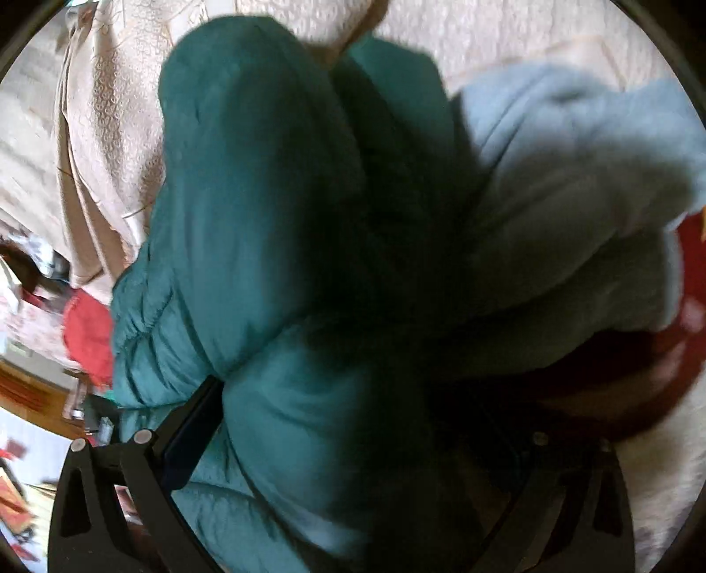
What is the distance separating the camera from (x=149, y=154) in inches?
8.26

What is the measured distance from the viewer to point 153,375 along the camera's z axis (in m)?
0.126

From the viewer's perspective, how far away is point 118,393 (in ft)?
0.465

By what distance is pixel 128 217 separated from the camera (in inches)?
9.48

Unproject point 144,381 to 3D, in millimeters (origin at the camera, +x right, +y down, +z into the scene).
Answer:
(-122, 50, 130)

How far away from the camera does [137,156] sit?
0.673ft

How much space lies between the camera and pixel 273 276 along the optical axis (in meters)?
0.064

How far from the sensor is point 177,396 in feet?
0.408

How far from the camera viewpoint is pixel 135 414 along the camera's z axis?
13.6cm

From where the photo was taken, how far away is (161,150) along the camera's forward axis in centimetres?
21.5

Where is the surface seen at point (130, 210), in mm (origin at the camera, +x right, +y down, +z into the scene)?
(-250, -108, 236)
